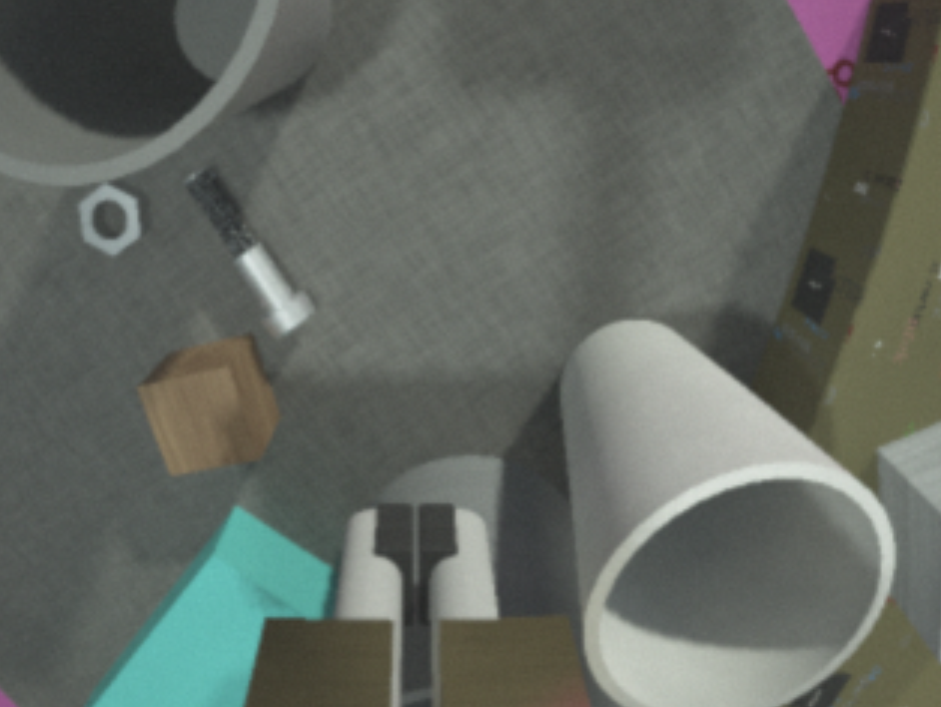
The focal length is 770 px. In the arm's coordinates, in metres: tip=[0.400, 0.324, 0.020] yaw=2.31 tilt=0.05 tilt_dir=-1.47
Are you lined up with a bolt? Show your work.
Bolt: pixel (250, 259)
Going straight down, the gripper lands at: (425, 401)
Error right in the image ≈ -0.049 m
Error up in the image ≈ 0.049 m
Image right, in the arm's axes = (cos(yaw), sin(yaw)) = (cos(2.31), sin(2.31)) = (-0.674, 0.739)
Image up, in the arm's axes = (-sin(yaw), cos(yaw)) = (-0.739, -0.674)
Move = error right × image right + error up × image up = -0.049 × (-0.674, 0.739) + 0.049 × (-0.739, -0.674) = (-0.003, -0.069) m
Target = tip + move = (0.400, 0.324) + (-0.003, -0.069) = (0.397, 0.255) m
Length of the move = √((-0.003)² + (-0.069)²) = 0.069 m
Lined up (within 0.02 m)? 0.069 ≥ 0.02, so no
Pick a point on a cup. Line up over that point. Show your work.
Cup: pixel (723, 564)
Going straight down, the gripper lands at: (425, 401)
Error right in the image ≈ 0.079 m
Error up in the image ≈ -0.017 m
Image right, in the arm's axes = (cos(yaw), sin(yaw)) = (cos(2.31), sin(2.31)) = (-0.674, 0.739)
Image up, in the arm's axes = (-sin(yaw), cos(yaw)) = (-0.739, -0.674)
Move = error right × image right + error up × image up = 0.079 × (-0.674, 0.739) + (-0.017) × (-0.739, -0.674) = (-0.041, 0.070) m
Target = tip + move = (0.400, 0.324) + (-0.041, 0.070) = (0.359, 0.394) m
Length of the move = √((-0.041)² + 0.070²) = 0.081 m
Lined up before moving (within 0.02 m)? 0.081 ≥ 0.02, so no
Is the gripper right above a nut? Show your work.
Nut: pixel (100, 223)
Going straight down, the gripper lands at: (425, 401)
Error right in the image ≈ -0.100 m
Error up in the image ≈ 0.058 m
Image right, in the arm's axes = (cos(yaw), sin(yaw)) = (cos(2.31), sin(2.31)) = (-0.674, 0.739)
Image up, in the arm's axes = (-sin(yaw), cos(yaw)) = (-0.739, -0.674)
Move = error right × image right + error up × image up = -0.100 × (-0.674, 0.739) + 0.058 × (-0.739, -0.674) = (0.025, -0.113) m
Target = tip + move = (0.400, 0.324) + (0.025, -0.113) = (0.425, 0.211) m
Length of the move = √(0.025² + (-0.113)²) = 0.116 m
Lined up (within 0.02 m)? 0.116 ≥ 0.02, so no
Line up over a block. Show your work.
Block: pixel (211, 405)
Going straight down, the gripper lands at: (425, 401)
Error right in the image ≈ -0.060 m
Error up in the image ≈ 0.010 m
Image right, in the arm's axes = (cos(yaw), sin(yaw)) = (cos(2.31), sin(2.31)) = (-0.674, 0.739)
Image up, in the arm's axes = (-sin(yaw), cos(yaw)) = (-0.739, -0.674)
Move = error right × image right + error up × image up = -0.060 × (-0.674, 0.739) + 0.010 × (-0.739, -0.674) = (0.033, -0.051) m
Target = tip + move = (0.400, 0.324) + (0.033, -0.051) = (0.433, 0.273) m
Length of the move = √(0.033² + (-0.051)²) = 0.061 m
Lined up before moving (within 0.02 m)? 0.061 ≥ 0.02, so no
